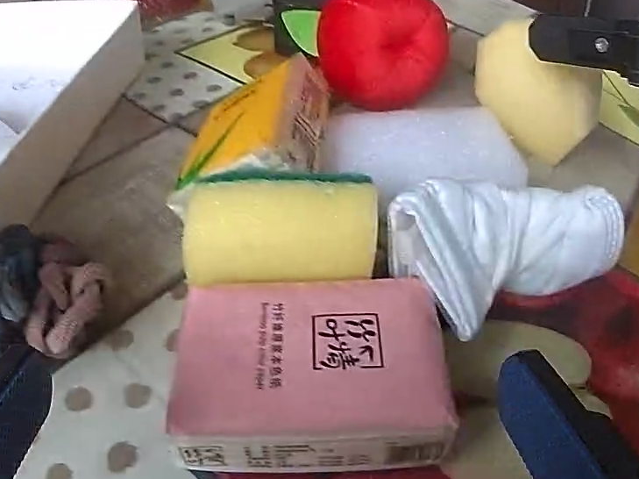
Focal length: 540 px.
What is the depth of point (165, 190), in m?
0.227
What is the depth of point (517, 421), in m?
0.097
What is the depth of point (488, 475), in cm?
13.0
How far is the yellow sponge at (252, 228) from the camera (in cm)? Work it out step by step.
Actual span ≈ 5.6 cm
Opposite edges: (184, 231), (377, 223)
Span in pixels = √((377 - 184)² + (231 - 223)²) = 193 px
Depth = focal length × actual span / span in pixels = 540 × 5.6 / 193 = 15.7 cm
